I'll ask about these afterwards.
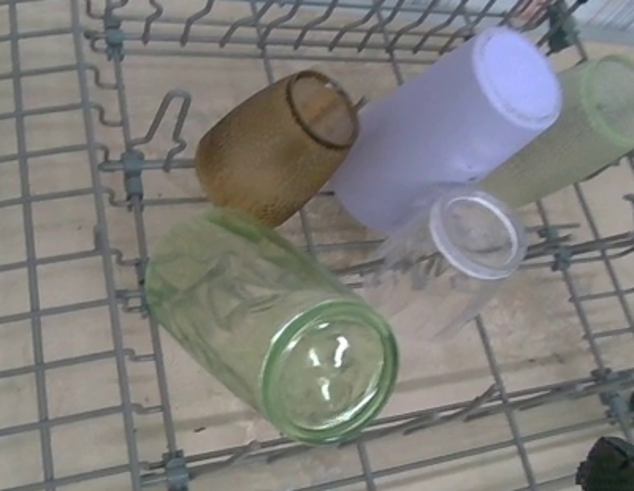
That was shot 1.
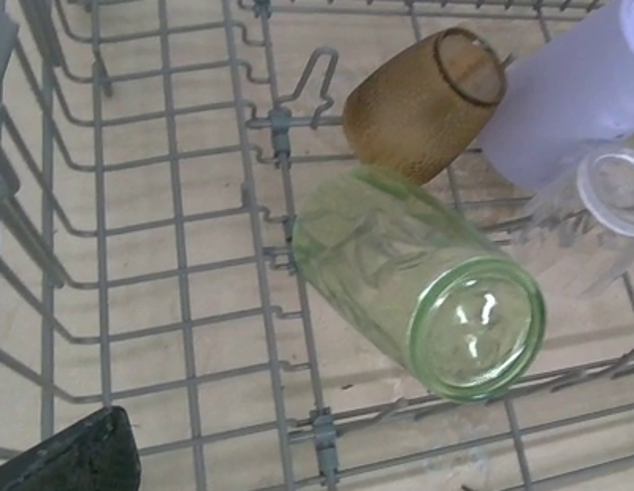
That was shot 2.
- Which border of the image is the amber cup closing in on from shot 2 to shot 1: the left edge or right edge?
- left edge
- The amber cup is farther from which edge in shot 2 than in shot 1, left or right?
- left
